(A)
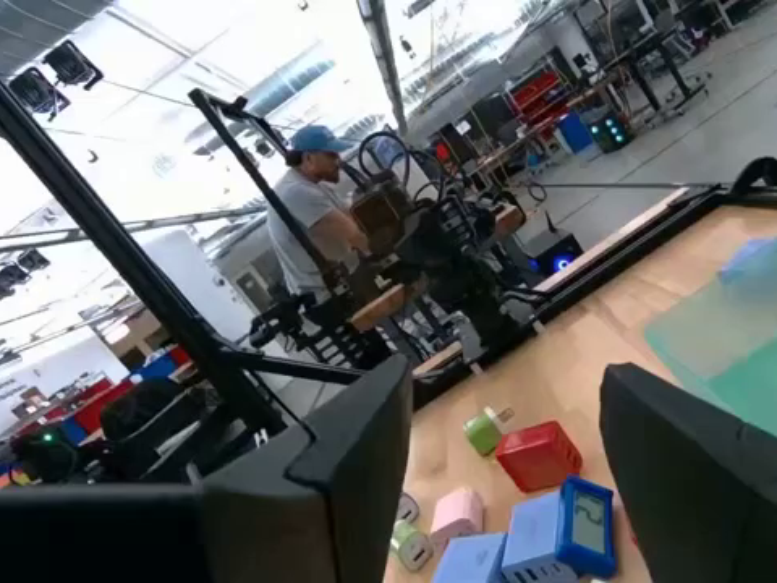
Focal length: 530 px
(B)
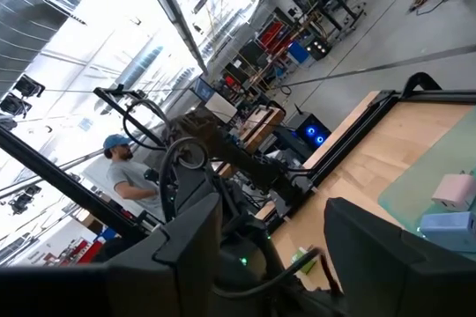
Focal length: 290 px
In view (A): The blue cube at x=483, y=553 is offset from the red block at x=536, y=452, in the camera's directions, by 4.5 centimetres to the left, 5.6 centimetres down and 5.0 centimetres back.
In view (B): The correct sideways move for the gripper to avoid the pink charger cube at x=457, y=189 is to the left.
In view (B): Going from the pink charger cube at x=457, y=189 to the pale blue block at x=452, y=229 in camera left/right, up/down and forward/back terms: 3.9 centimetres to the left, 4.1 centimetres down and 4.5 centimetres back.
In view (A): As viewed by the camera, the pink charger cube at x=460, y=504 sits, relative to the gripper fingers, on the left.
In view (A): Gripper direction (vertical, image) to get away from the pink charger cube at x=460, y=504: up.
